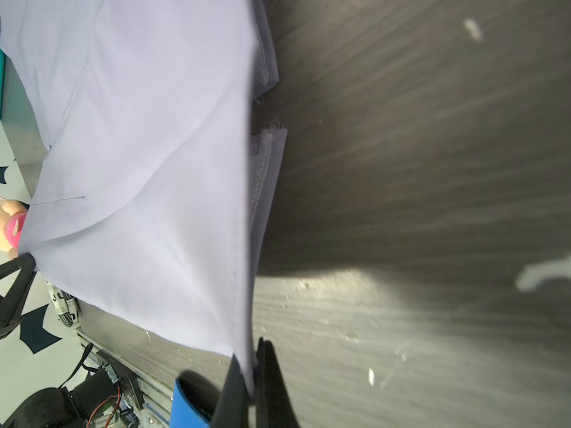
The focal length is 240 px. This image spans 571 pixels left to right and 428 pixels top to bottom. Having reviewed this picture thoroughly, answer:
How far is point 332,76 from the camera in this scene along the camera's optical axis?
3.89 inches

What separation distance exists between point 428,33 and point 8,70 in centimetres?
63.5

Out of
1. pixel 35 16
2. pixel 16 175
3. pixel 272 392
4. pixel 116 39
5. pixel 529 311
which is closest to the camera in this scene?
pixel 272 392

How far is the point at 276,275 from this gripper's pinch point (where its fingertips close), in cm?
5.3

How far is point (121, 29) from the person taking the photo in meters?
0.122

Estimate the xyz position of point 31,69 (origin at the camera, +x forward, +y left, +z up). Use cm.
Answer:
(26.6, 31.9, 17.1)

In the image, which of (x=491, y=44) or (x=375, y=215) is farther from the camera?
(x=375, y=215)

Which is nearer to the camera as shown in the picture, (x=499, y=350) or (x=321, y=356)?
(x=499, y=350)

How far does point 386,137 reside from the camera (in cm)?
9.5

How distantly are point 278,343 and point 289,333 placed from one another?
0.049 feet

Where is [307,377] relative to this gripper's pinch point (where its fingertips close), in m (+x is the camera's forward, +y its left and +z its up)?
(0.057, -0.025, -0.044)

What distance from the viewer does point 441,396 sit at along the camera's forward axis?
0.357ft

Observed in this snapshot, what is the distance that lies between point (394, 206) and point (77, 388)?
1.863ft

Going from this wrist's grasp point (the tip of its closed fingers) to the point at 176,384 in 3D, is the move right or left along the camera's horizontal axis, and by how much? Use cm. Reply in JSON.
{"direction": "left", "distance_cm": 10.6}

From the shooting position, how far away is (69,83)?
0.643 feet

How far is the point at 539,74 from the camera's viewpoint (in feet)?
0.241

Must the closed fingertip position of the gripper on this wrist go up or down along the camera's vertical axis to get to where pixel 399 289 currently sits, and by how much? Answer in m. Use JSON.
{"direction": "up", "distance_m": 0.021}

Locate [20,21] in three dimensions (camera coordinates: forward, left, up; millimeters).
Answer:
(248, 311, 213)

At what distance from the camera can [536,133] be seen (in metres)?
0.077

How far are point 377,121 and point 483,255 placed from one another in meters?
0.056

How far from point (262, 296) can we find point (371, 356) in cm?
6.6

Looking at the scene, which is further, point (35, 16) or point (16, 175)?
point (16, 175)

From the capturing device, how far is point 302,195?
0.120 meters

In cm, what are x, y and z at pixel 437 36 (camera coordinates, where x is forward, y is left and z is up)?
(8.1, -4.6, 5.2)

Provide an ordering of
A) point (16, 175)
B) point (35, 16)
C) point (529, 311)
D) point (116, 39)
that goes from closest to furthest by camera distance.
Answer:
point (529, 311), point (116, 39), point (35, 16), point (16, 175)

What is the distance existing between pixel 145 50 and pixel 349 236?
0.432 feet

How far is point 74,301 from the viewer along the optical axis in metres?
0.493
